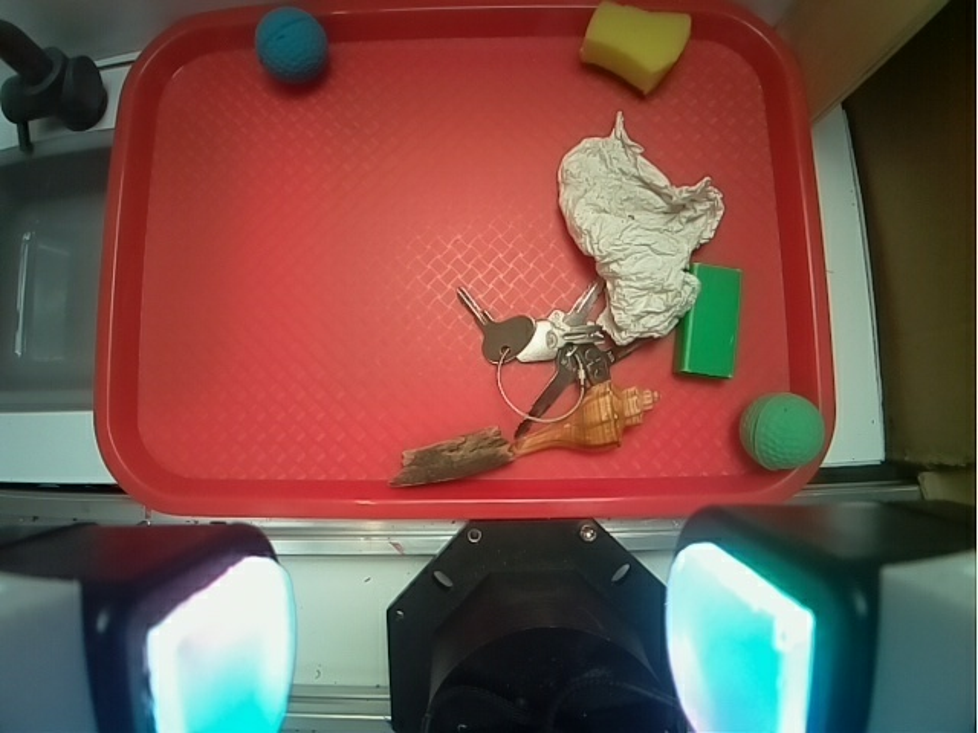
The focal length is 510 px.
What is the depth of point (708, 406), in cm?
29.7
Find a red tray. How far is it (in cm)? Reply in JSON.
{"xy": [306, 474], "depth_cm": 30.1}
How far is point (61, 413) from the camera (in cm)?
32.1
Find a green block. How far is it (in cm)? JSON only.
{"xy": [709, 319], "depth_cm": 29.0}
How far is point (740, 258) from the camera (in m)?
0.304
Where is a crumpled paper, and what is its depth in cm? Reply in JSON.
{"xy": [639, 245], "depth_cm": 28.6}
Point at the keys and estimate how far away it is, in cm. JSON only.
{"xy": [523, 339], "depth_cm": 30.1}
